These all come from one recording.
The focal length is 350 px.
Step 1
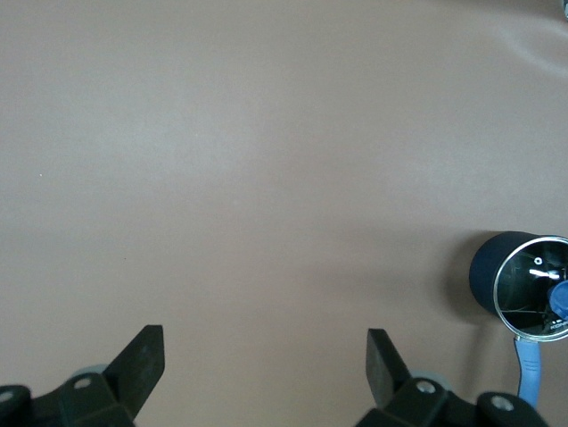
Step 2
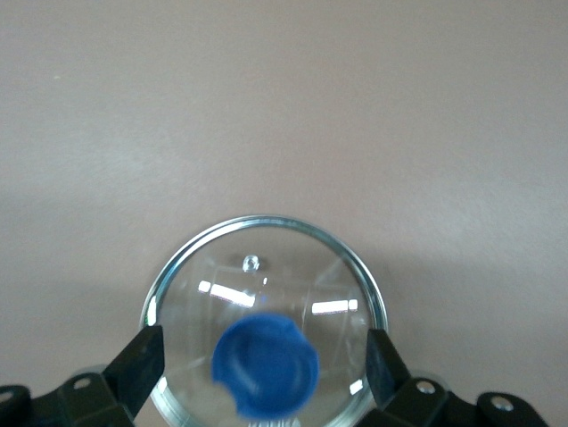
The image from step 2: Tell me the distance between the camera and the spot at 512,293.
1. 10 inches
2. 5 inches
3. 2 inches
1
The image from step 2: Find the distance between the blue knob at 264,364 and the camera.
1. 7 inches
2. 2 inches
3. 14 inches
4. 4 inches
1
